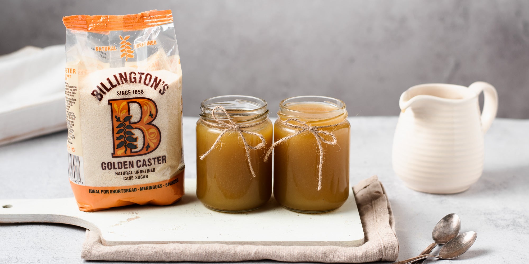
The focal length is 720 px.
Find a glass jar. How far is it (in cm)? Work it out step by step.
Location: (308, 153)
Edge pixels: (310, 212), (312, 96)
Size in pixels = √((312 - 310)² + (212 - 96)²) = 116 px
True size ≈ 11.3 cm
Depth = focal length × true size / size in pixels = 720 × 11.3 / 116 = 70.1 cm
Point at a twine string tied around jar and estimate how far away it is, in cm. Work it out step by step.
Location: (314, 132)
Edge pixels: (279, 120), (334, 144)
Size in pixels = √((334 - 279)² + (144 - 120)²) = 60 px
True size ≈ 5.7 cm
Depth = focal length × true size / size in pixels = 720 × 5.7 / 60 = 68.4 cm
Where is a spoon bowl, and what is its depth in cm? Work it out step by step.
Location: (458, 245)
Edge pixels: (440, 256), (476, 233)
Size in pixels = √((476 - 440)² + (256 - 233)²) = 43 px
True size ≈ 3.9 cm
Depth = focal length × true size / size in pixels = 720 × 3.9 / 43 = 65.3 cm
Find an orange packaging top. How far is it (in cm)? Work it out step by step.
Location: (117, 21)
Edge pixels: (64, 24), (171, 18)
Size in pixels = √((171 - 64)² + (24 - 18)²) = 107 px
True size ≈ 10.3 cm
Depth = focal length × true size / size in pixels = 720 × 10.3 / 107 = 69.3 cm
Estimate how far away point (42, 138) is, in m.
0.985
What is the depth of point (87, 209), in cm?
70.7
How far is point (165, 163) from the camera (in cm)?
71.1
